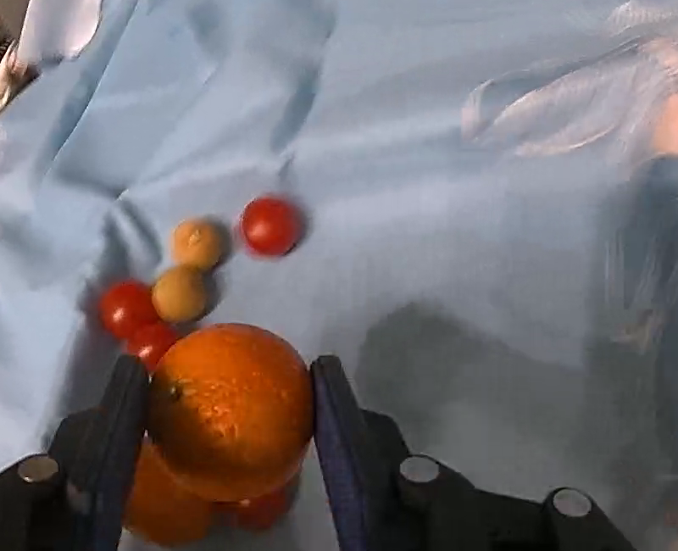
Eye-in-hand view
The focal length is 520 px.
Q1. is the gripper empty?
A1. no, it has an orange between its fingers.

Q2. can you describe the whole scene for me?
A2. a wrinkled light blue cloth covers most of the view, with small shiny red and tan-yellow round items lying on it. at the bottom, a dark gripper has an orange between its two fingers, and more orange and red round items are partly hidden beneath it. there's a blurry, see-through-looking object over on the right side.

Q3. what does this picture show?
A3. a dark two-fingered gripper is holding an orange over a light blue cloth with some small red and yellowish round fruits on it.

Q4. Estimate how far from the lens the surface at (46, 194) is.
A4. 31.3 cm

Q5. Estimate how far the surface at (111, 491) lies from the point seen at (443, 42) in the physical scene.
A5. 26.1 cm

